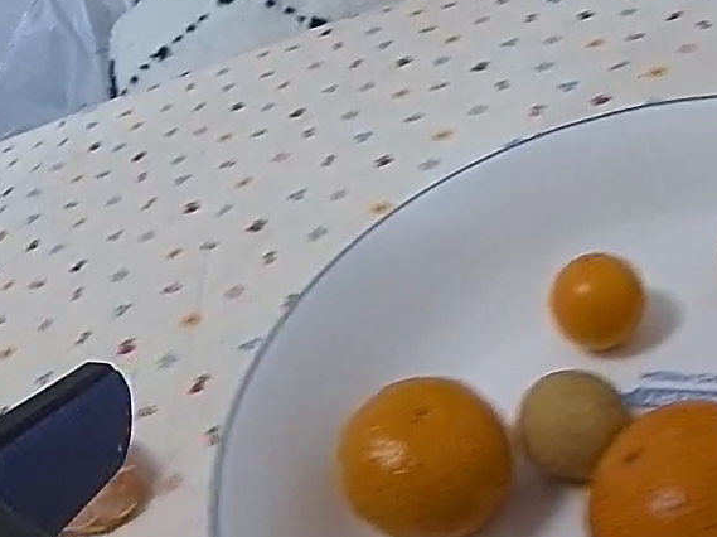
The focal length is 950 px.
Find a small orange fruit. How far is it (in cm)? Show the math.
Position in the image: (424, 461)
Endpoints: (366, 521), (484, 403)
Apparent span = sqrt((484 - 366)^2 + (521 - 403)^2) = 167 px
Physical span: about 3.7 cm
Depth = focal length * physical span / apparent span = 950 * 3.7 / 167 = 21.0 cm
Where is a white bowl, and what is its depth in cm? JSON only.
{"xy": [445, 285], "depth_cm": 25.9}
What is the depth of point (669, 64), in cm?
35.7
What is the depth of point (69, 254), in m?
0.394
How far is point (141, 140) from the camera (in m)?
0.473
